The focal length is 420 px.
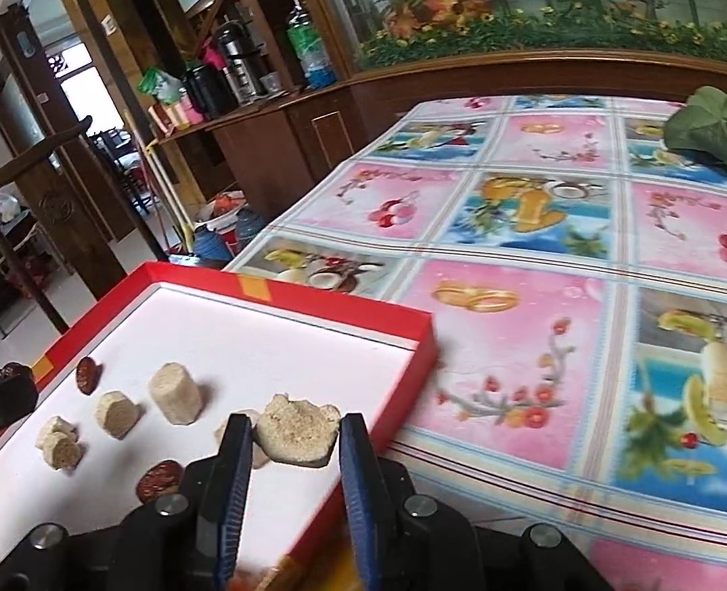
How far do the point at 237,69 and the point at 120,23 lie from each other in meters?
0.693

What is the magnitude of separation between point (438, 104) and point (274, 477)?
0.555 meters

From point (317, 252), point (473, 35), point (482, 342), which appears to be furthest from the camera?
point (473, 35)

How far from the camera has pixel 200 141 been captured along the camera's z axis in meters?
1.903

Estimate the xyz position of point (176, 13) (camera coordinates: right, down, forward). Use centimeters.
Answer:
(-88.0, -148.5, 163.1)

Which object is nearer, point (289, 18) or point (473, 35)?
point (473, 35)

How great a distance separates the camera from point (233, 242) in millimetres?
1692

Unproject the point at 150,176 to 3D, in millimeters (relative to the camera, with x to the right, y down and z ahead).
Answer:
(-1117, -662, 1967)

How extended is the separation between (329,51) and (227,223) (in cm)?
83.6

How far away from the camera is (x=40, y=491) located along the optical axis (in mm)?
178

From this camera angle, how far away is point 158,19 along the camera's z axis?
1581 millimetres

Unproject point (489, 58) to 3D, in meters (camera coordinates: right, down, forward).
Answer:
(0.390, -0.679, 1.030)

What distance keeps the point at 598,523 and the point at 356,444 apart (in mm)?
104

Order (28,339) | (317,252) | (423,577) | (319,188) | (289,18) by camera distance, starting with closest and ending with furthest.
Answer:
(423,577)
(317,252)
(319,188)
(289,18)
(28,339)

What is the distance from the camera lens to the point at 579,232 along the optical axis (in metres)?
0.265

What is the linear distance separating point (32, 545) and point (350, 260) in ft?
0.916

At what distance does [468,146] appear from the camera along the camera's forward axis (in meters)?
0.434

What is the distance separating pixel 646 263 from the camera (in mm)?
222

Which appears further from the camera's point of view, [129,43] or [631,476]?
[129,43]

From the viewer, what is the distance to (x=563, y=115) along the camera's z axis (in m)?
0.422

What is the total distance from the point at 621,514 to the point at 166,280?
13.69 inches

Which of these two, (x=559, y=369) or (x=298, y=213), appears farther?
(x=298, y=213)

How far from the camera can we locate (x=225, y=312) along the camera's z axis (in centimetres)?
28.0
